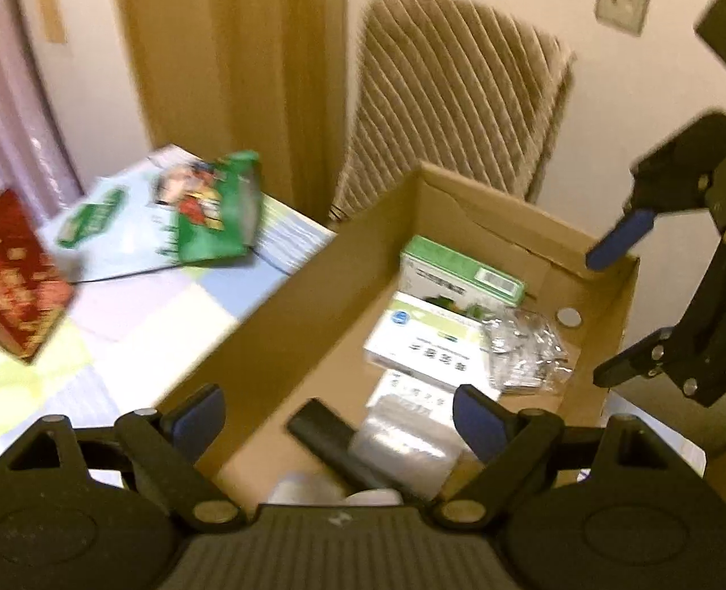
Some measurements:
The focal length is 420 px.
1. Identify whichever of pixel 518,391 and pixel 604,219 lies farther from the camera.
Pixel 604,219 is further.
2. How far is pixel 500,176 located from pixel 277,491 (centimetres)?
That's roughly 65 cm.
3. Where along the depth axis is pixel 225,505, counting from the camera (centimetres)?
It's about 6 cm away.
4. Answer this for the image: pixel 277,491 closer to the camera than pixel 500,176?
yes
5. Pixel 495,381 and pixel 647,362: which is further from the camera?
Pixel 495,381, I'd say.
